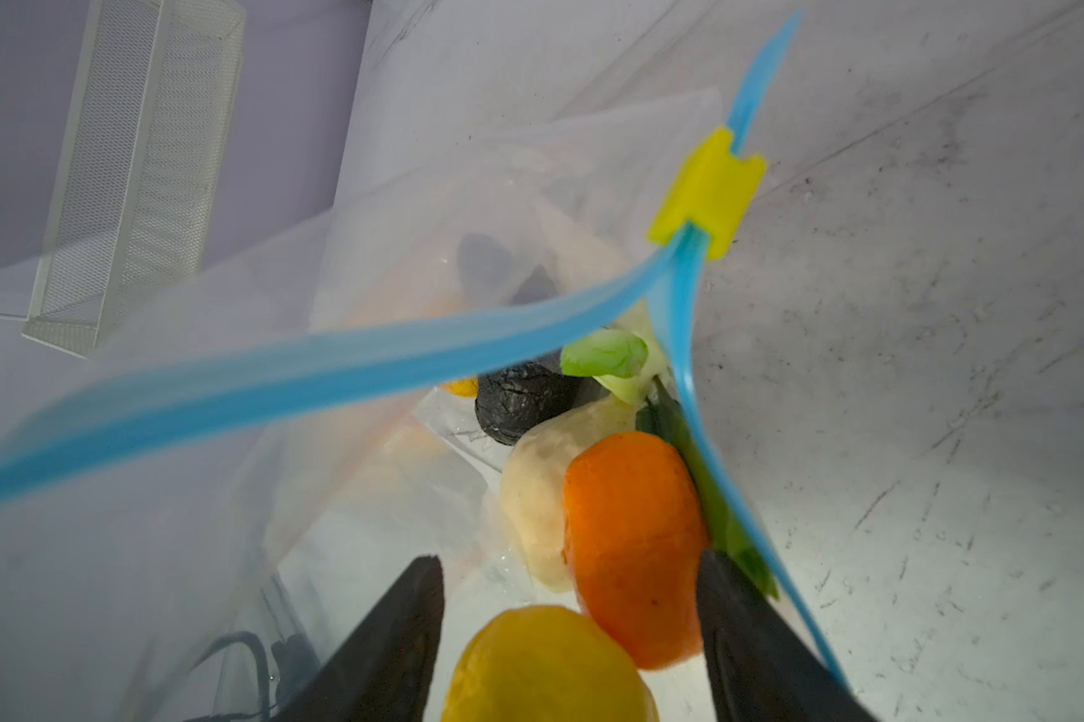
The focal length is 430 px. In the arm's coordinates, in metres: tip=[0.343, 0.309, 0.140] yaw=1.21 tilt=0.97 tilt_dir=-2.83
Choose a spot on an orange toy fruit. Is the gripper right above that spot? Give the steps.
Orange toy fruit: pixel (637, 541)
Spot straight below the gripper: (618, 553)
Error right in the image: about 0.003 m
Error up in the image: about 0.002 m
Image right, in the arm's axes = (cos(yaw), sin(yaw)) = (cos(1.21), sin(1.21)) = (0.353, 0.936)
Image up, in the arm's axes = (-sin(yaw), cos(yaw)) = (-0.936, 0.353)
Move = error right * image right + error up * image up = 0.003 * (0.353, 0.936) + 0.002 * (-0.936, 0.353) = (-0.001, 0.004) m
New position = tip + move = (0.343, 0.309) + (-0.001, 0.004) = (0.342, 0.313) m
Distance to move = sqrt((-0.001)^2 + 0.004^2) = 0.004 m
Lined up (within 0.02 m)? 0.004 < 0.02, so yes
